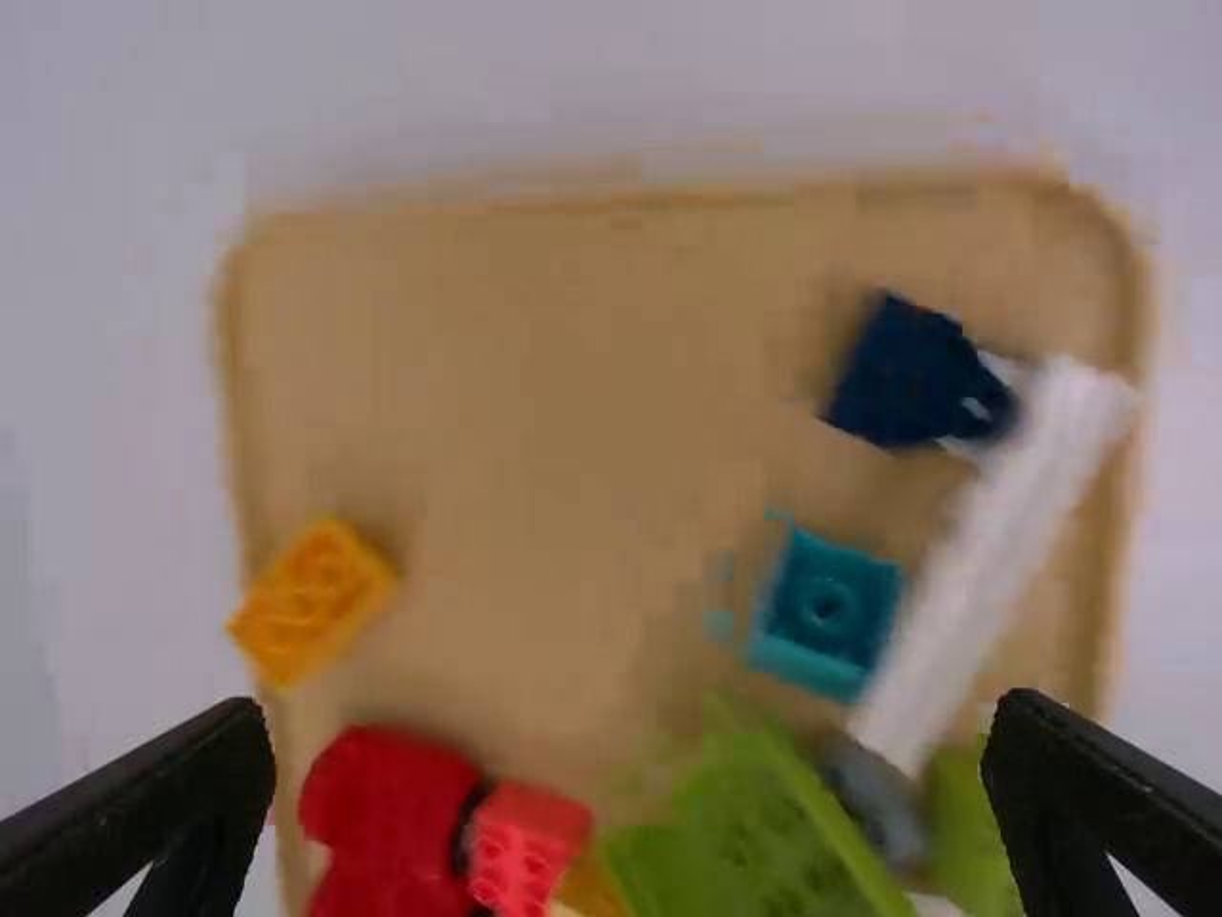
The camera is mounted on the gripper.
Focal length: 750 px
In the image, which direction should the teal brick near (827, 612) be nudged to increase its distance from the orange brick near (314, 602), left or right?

right

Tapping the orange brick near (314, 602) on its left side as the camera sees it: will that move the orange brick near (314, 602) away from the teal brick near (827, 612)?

no

